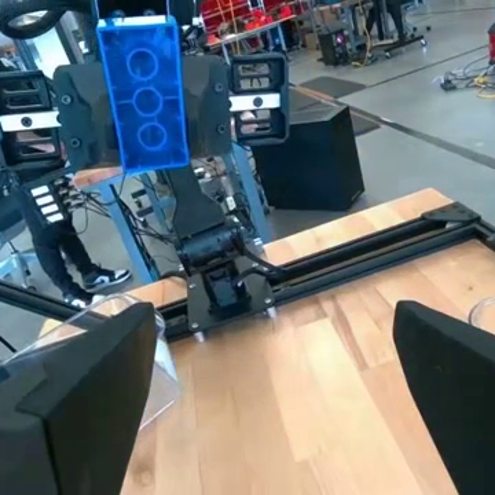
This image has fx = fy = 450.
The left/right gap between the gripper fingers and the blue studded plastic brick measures 55 mm left.
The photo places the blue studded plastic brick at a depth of 193 mm.
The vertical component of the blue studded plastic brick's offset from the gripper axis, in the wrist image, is 70 mm up.
